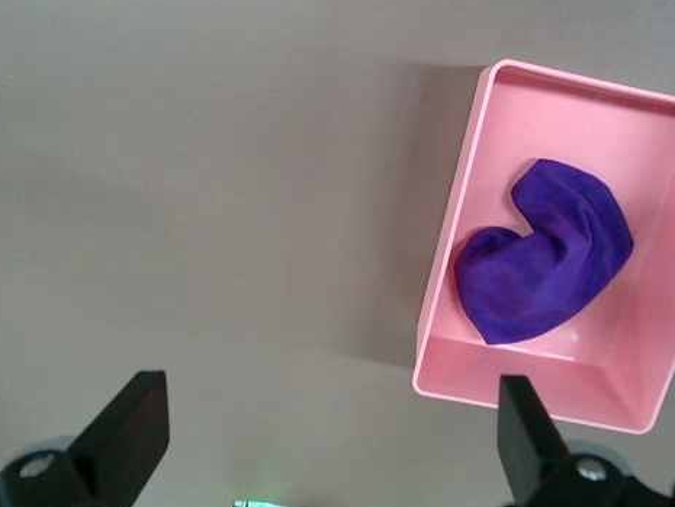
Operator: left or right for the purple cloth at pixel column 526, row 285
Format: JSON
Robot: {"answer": "right"}
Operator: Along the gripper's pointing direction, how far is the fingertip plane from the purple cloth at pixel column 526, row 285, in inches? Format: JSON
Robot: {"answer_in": 15.3}
